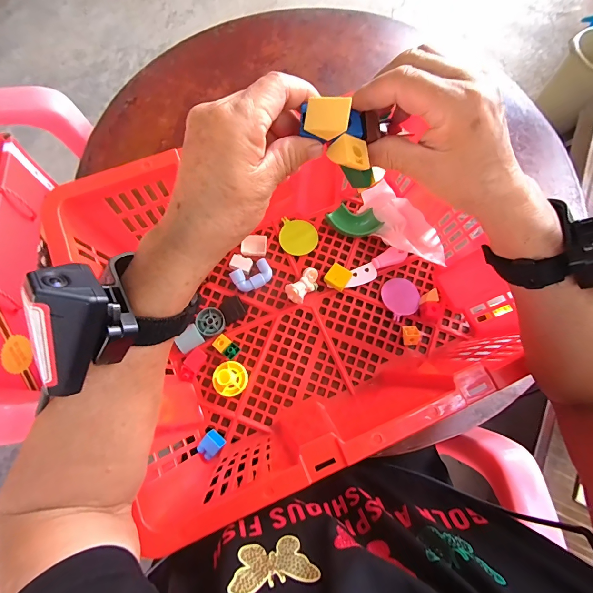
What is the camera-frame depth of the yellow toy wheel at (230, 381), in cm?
42.1
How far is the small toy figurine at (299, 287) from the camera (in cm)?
46.7
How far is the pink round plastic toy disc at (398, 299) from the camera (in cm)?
48.2
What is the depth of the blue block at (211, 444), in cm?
41.4
